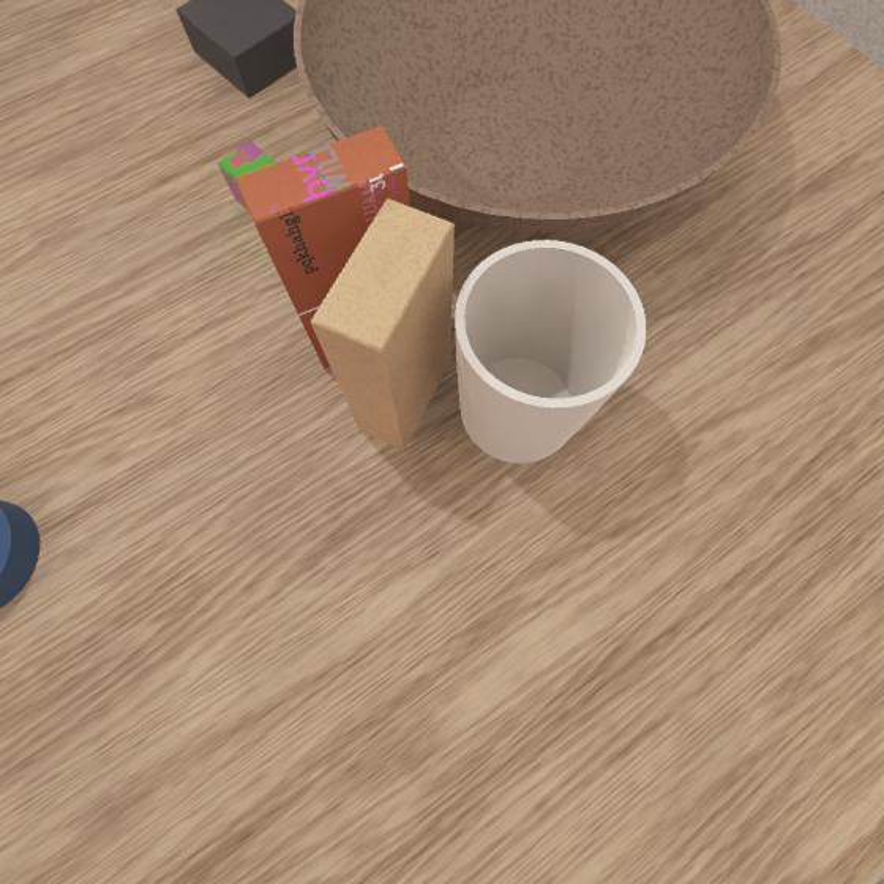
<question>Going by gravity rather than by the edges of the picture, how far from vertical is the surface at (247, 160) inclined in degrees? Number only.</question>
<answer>90</answer>
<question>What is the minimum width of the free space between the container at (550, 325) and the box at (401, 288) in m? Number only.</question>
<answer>0.01</answer>
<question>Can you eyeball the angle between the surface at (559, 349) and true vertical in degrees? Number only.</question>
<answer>4</answer>
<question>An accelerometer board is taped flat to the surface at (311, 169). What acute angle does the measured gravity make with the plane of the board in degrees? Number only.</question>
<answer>90</answer>
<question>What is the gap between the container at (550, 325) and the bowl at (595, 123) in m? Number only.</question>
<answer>0.03</answer>
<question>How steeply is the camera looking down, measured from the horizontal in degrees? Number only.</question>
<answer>72</answer>
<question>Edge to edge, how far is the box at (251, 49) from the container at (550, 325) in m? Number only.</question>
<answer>0.25</answer>
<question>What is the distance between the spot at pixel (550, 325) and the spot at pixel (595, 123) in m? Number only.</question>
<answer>0.18</answer>
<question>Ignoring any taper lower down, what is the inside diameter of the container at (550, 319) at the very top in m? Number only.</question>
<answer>0.07</answer>
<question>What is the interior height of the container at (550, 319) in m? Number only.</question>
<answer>0.09</answer>
